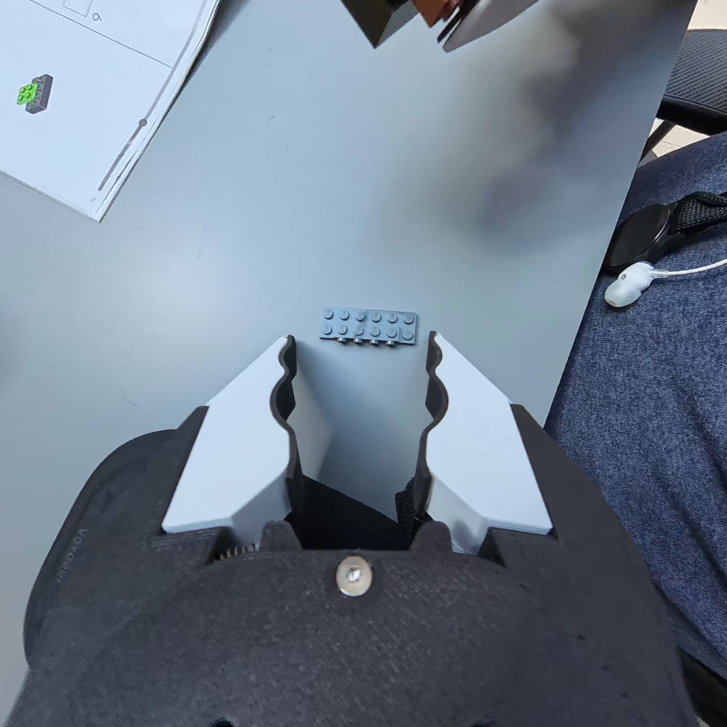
> how far between the surface at x=187, y=286 and the surface at x=469, y=183
Roughly is fine. Answer in a sentence.
From the surface at x=187, y=286 to the surface at x=469, y=183 it is 6 inches.
> Which is the more faraway one, the surface at x=301, y=490 or the surface at x=187, y=286? Answer in a sentence.
Comparing the surface at x=301, y=490 with the surface at x=187, y=286, the object at greater depth is the surface at x=187, y=286.
> What is the depth value of the surface at x=469, y=183? Roughly is fine. Answer in a sentence.
The surface at x=469, y=183 is at a depth of 6 inches.
> Kindly provide the distance between the surface at x=301, y=490 and the surface at x=158, y=226. Roughly is fine. Answer in a sentence.
The segment joining the surface at x=301, y=490 and the surface at x=158, y=226 has a length of 6 inches.
